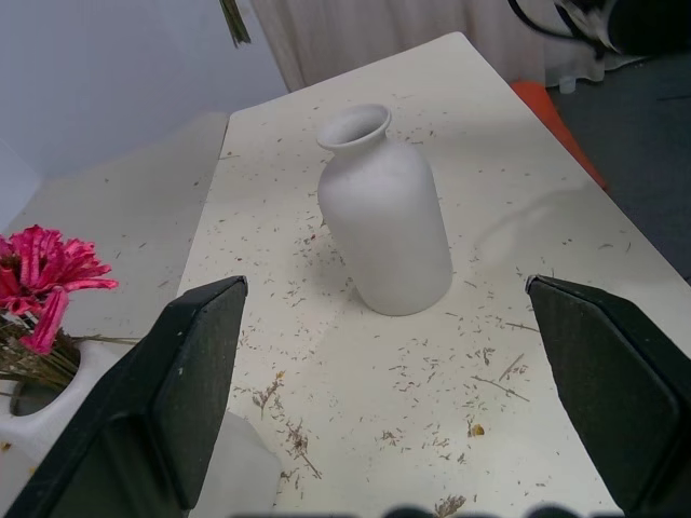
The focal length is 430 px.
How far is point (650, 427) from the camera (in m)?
0.062
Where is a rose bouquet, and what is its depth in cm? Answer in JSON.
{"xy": [44, 267], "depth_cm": 14.6}
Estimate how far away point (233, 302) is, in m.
0.094
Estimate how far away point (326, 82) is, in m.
0.713
